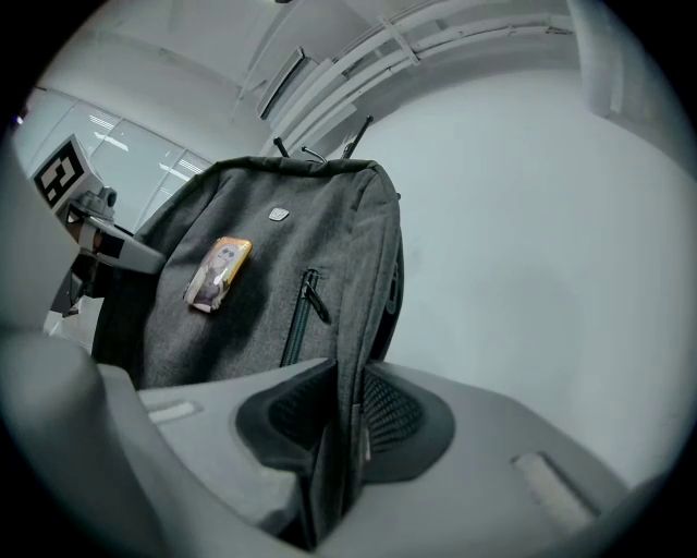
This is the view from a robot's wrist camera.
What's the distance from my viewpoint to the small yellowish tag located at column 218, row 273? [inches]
Estimated at 5.3 inches.
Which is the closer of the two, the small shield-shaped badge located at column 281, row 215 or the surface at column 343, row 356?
The surface at column 343, row 356 is in front.
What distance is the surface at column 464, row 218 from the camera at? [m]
Looks like 0.401 meters.
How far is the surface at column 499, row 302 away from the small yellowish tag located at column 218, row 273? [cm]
48.6 centimeters
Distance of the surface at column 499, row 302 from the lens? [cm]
Maybe 28.7 centimeters.
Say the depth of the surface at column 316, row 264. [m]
I'd say 0.145 meters.
